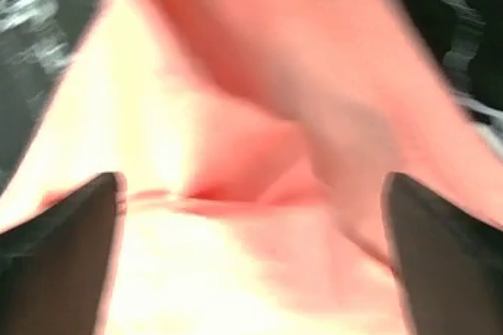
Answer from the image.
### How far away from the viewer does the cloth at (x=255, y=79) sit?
21.6 cm

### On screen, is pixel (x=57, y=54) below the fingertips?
no

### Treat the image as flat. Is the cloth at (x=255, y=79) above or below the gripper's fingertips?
above

